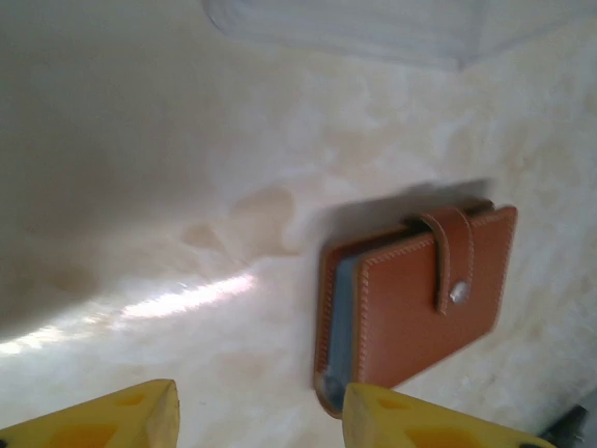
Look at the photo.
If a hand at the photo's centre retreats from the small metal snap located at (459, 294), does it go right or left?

left

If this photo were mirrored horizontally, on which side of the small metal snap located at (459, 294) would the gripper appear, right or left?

right

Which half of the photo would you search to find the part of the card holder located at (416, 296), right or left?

right

